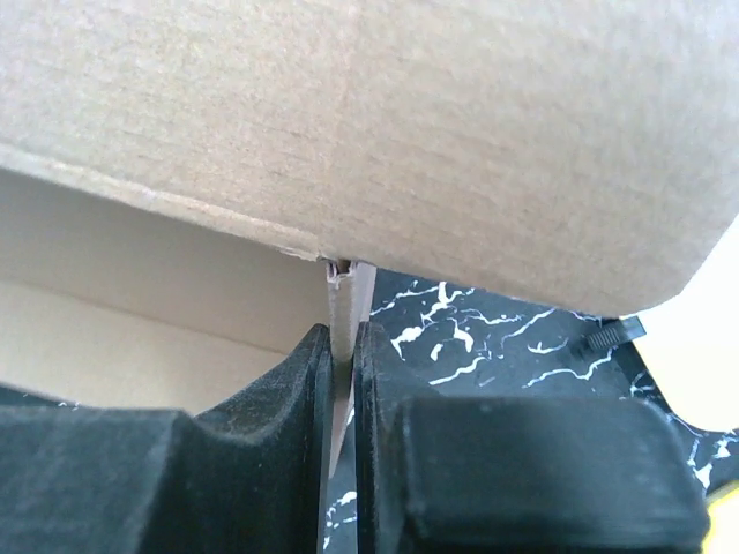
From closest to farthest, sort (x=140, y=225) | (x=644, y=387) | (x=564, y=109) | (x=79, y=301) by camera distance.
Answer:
1. (x=564, y=109)
2. (x=140, y=225)
3. (x=79, y=301)
4. (x=644, y=387)

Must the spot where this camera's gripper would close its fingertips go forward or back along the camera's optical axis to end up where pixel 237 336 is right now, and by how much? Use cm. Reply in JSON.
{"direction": "forward", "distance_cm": 9.2}

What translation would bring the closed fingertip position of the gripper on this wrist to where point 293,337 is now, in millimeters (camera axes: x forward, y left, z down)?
(87, 32, 13)

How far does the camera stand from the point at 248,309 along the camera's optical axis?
23.6cm

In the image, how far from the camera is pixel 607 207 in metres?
0.081

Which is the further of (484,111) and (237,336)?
(237,336)

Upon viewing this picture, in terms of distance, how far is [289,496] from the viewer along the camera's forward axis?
0.065 m

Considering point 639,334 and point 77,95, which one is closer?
point 77,95

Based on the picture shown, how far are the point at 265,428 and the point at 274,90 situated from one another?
0.057 m

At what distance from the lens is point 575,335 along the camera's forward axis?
0.295 meters

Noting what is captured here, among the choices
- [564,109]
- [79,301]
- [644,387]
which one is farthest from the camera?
[644,387]

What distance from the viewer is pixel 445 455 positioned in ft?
0.106

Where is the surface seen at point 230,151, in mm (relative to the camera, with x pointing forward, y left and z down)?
(85, 26, -24)

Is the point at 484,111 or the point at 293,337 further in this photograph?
the point at 293,337

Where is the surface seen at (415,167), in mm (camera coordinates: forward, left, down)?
(82, -8, -21)

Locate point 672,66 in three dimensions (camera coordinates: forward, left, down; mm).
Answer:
(72, -48, -34)

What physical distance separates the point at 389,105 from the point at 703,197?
57 millimetres

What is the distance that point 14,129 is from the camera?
0.295ft

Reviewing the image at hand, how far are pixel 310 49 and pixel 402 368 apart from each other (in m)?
0.065

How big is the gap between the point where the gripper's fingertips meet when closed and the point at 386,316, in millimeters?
149

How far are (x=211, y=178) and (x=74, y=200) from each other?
0.185m

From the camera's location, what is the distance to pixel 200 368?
0.817 ft

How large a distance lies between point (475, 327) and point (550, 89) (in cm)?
23.3

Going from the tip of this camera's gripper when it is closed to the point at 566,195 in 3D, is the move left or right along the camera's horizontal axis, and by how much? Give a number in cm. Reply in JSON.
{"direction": "right", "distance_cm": 4.3}

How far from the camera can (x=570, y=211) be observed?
0.082m

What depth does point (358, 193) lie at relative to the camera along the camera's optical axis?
86 mm

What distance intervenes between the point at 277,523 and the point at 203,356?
0.197 m
